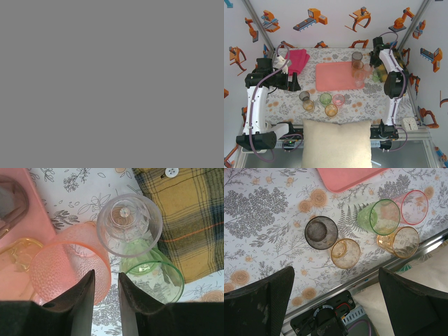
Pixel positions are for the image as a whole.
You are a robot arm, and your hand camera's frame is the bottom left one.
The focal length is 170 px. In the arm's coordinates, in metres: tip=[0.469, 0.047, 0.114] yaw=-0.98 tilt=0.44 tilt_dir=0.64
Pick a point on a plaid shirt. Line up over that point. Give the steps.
Plaid shirt: pixel (197, 216)
Where the gripper would land: (109, 237)
Error right in the picture: about 0.099 m
Error up in the picture: about 0.040 m
Picture right, in the arm's axes = (cos(yaw), sin(yaw)) = (cos(-0.98), sin(-0.98)) = (0.557, -0.830)
Picture up, in the arm's axes = (-sin(yaw), cos(yaw)) = (0.830, 0.557)
Move = error right * picture right + error up * picture up = 0.099 * (0.557, -0.830) + 0.040 * (0.830, 0.557) = (0.088, -0.060) m
Target = tip + move = (0.469, 0.047) + (0.088, -0.060) = (0.557, -0.013) m
Length of the move = sqrt(0.088^2 + (-0.060)^2) = 0.107 m
Lined up to begin with (within 0.02 m)? 0.107 >= 0.02, so no
